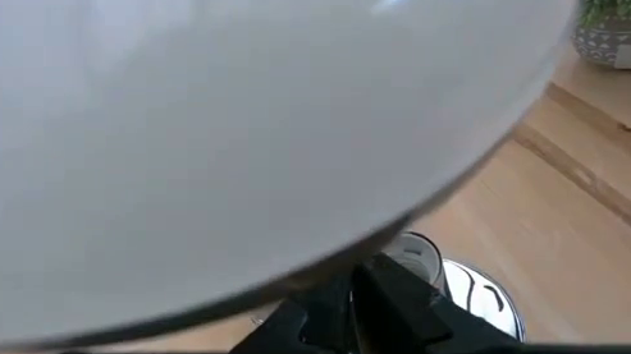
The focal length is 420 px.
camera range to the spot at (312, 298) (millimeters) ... 74
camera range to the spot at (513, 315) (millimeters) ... 223
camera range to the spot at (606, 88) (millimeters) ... 327
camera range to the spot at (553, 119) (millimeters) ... 324
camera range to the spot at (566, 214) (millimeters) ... 258
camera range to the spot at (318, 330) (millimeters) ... 62
